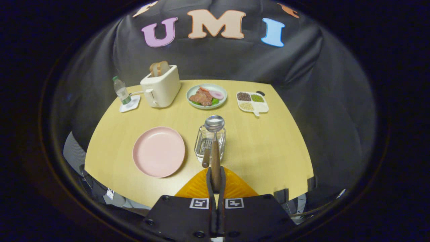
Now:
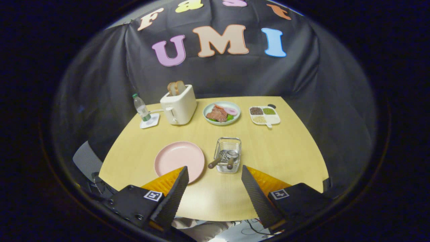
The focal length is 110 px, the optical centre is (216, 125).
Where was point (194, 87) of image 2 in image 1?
[179, 68]
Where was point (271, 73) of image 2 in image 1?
[264, 60]
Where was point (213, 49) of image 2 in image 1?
[205, 31]
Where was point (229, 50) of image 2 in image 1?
[222, 33]
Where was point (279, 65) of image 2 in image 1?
[274, 53]
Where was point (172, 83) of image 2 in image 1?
[155, 64]
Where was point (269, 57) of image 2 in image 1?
[264, 45]
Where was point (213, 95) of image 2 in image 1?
[199, 77]
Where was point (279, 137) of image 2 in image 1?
[266, 127]
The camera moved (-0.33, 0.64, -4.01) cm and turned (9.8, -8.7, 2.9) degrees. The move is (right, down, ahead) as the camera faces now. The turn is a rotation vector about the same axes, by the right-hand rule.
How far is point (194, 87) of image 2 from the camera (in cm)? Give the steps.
Match in image 1: (179, 68)
Lens distortion: too large to triangulate
Depth by eye ≈ 78.8 cm
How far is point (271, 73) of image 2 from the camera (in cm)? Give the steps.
Match in image 1: (264, 60)
Lens distortion: too large to triangulate
Depth by eye ≈ 62.1 cm
